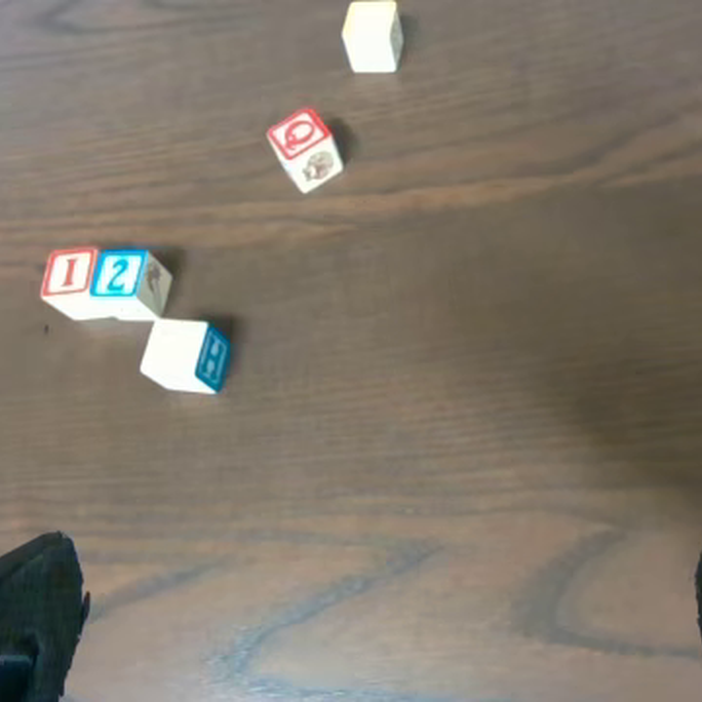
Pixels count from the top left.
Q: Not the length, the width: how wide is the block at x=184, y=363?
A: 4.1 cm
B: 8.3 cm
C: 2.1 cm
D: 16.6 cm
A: A
